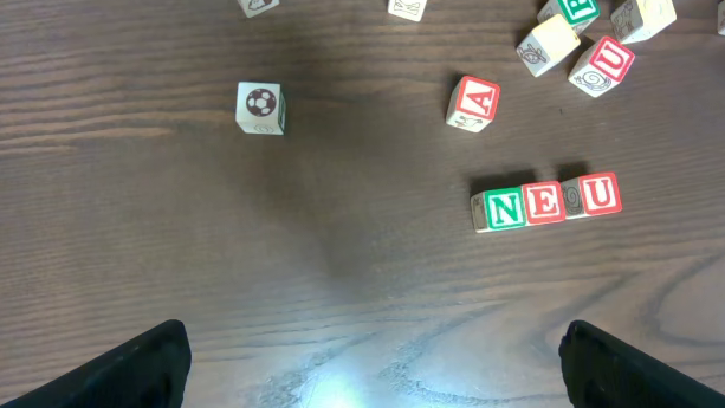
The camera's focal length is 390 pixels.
depth to point [658, 91] (cm): 32.9
distance point [658, 91] to point [442, 19] (cm): 20.0
point [442, 19] observed depth (cm): 32.6
